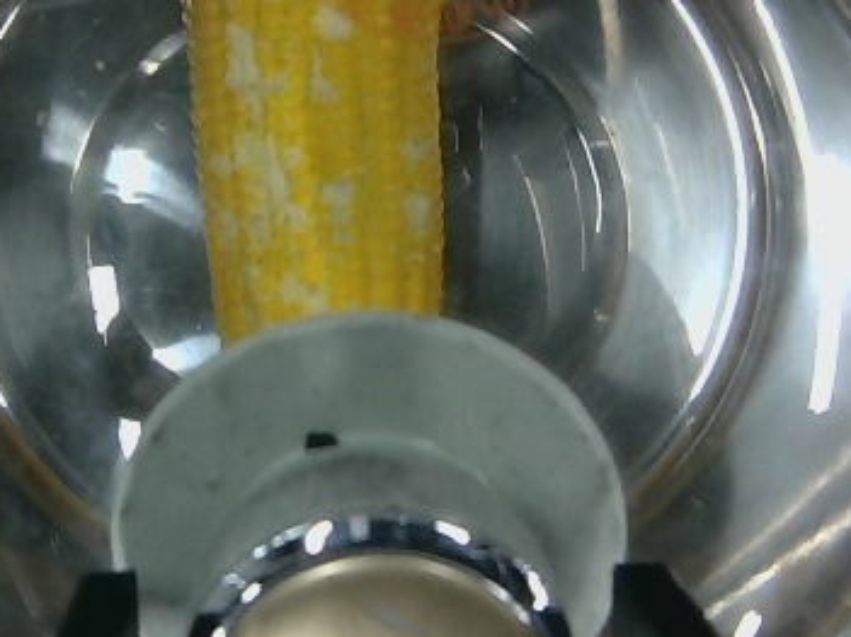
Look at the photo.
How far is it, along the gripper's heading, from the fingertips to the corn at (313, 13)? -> 52mm ahead.
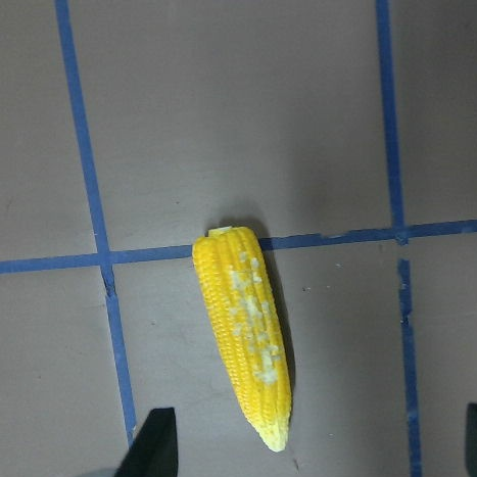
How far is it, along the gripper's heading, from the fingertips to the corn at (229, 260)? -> 179mm ahead.
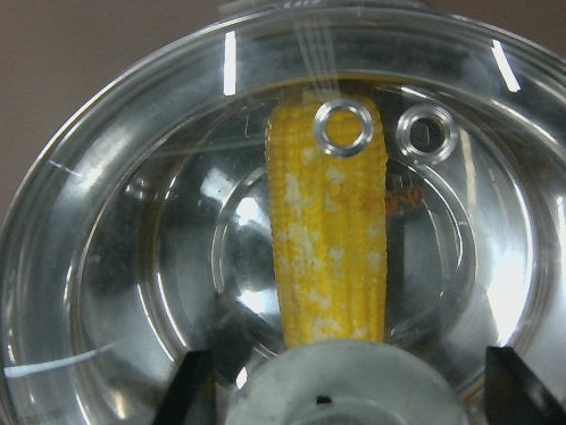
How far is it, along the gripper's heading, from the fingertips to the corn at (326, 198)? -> 50mm ahead.
